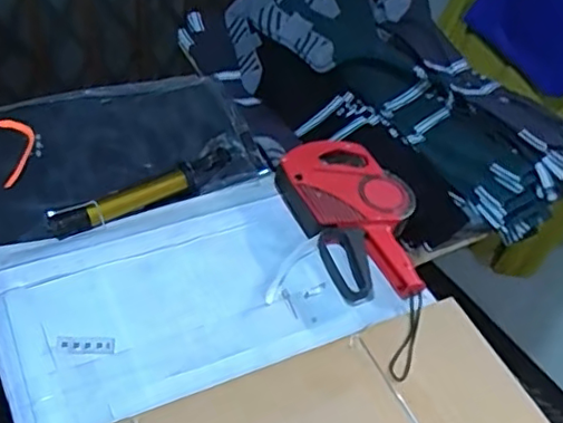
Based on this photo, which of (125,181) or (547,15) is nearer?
(125,181)

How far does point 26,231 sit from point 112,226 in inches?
4.09

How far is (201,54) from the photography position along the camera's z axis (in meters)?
1.192

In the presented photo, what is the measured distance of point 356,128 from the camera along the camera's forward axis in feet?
3.251

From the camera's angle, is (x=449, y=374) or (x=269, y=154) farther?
(x=269, y=154)

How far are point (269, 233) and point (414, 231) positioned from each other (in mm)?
265

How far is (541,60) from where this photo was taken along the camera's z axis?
54.75 inches

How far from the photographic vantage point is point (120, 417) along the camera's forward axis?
1.925ft

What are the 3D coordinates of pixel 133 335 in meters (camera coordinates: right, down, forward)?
(-0.157, 0.131, 0.649)

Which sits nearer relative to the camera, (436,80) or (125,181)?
(125,181)

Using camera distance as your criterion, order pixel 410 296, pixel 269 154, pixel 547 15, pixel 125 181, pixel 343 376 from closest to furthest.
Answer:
pixel 343 376 < pixel 410 296 < pixel 125 181 < pixel 269 154 < pixel 547 15

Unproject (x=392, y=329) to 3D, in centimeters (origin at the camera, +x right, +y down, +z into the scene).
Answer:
(11.8, 12.8, 69.4)

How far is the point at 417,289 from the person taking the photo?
728 millimetres

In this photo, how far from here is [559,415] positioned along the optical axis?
1.726 meters

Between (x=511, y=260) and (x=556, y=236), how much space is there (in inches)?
4.46

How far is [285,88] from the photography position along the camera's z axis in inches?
42.32

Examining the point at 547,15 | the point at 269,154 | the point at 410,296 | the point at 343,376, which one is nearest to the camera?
the point at 343,376

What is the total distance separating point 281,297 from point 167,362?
15.2 cm

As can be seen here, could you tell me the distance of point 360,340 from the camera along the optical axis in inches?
26.65

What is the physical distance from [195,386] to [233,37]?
70.3 cm

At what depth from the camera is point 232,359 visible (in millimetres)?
655

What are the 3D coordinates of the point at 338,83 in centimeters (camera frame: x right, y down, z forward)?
(8.7, -20.4, 107.1)

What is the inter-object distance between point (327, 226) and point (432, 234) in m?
0.258
